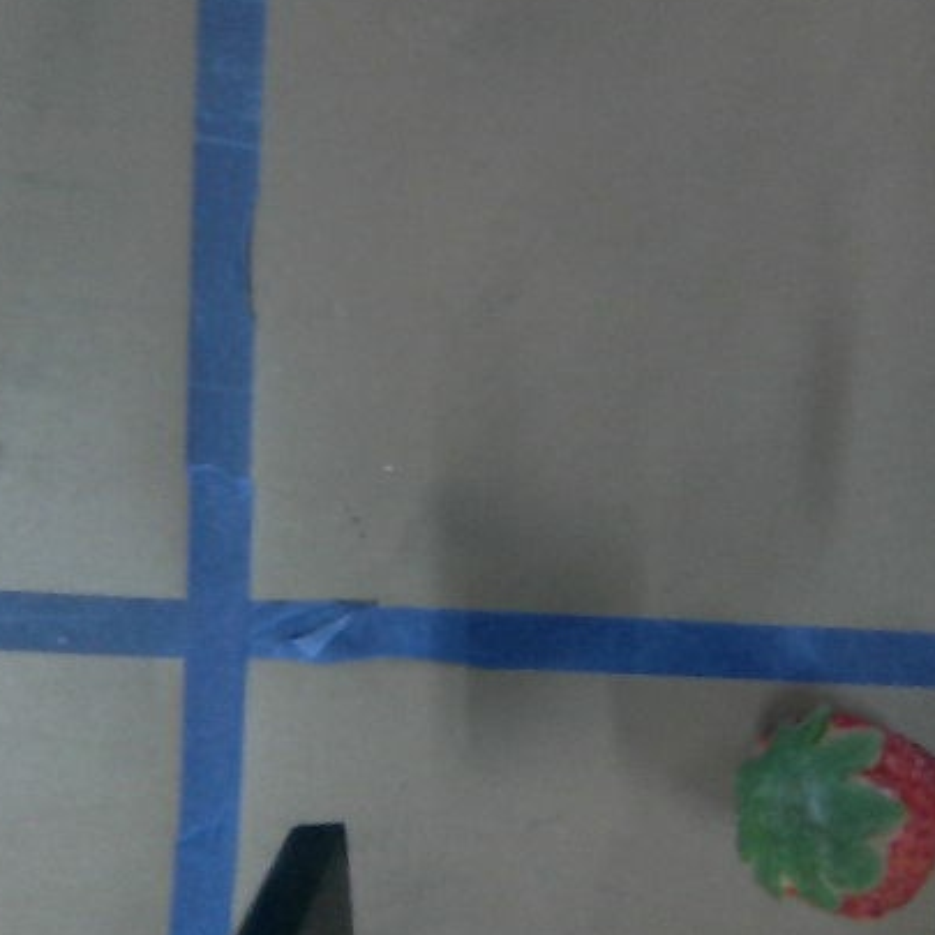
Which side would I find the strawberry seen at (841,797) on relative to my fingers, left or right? From what I can see, right.
